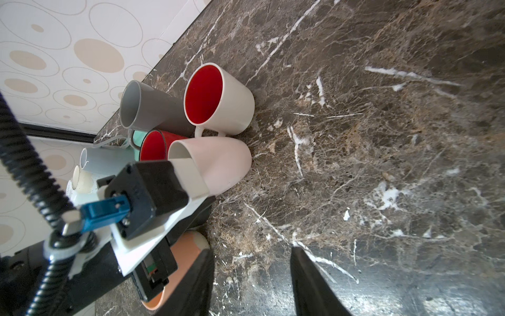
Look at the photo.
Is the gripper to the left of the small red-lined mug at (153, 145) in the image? Nope.
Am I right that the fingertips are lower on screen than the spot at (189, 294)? Nope.
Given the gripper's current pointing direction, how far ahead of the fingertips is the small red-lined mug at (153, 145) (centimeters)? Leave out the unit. 24.7
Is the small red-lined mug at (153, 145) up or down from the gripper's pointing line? down
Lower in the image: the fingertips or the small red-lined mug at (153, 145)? The fingertips.
